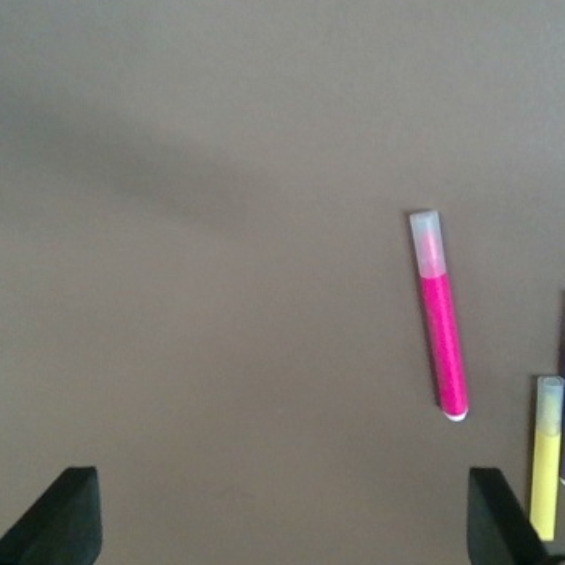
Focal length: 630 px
Work out where to send the fingers, relative to themselves, to reach the pink marker at 436,288. Round it.
For the jaws to reach the pink marker at 436,288, they need to travel 7 cm to the right, 4 cm up and 20 cm forward.
